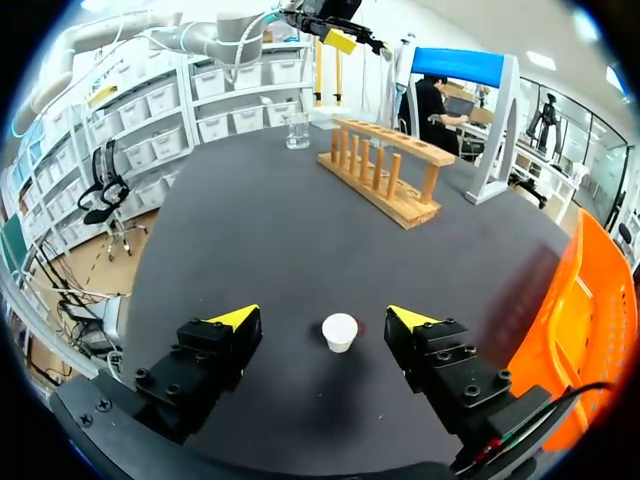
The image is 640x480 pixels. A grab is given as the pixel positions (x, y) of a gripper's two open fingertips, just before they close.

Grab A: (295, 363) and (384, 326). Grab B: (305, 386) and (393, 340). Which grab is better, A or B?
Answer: A

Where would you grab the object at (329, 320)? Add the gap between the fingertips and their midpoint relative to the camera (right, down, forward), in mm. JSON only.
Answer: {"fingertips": [[307, 336], [369, 340]], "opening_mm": 44, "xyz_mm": [10, 73, 132]}

